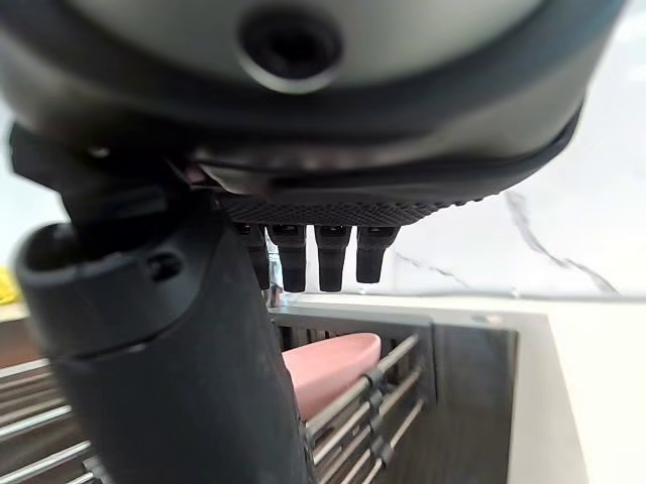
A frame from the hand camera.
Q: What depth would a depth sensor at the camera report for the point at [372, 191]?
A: The point at [372, 191] lies at roughly 6.3 centimeters from the camera.
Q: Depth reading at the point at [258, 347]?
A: The camera sees the point at [258, 347] at a depth of 6.8 centimeters.
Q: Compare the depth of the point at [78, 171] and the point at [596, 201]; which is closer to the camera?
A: Between the point at [596, 201] and the point at [78, 171], the nearer to the camera turns out to be the point at [78, 171].
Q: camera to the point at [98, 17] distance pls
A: Measured from the camera, the point at [98, 17] is 3.7 centimeters away.
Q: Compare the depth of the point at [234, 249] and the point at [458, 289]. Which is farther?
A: Of the two, the point at [234, 249] and the point at [458, 289], the farther is the point at [458, 289].
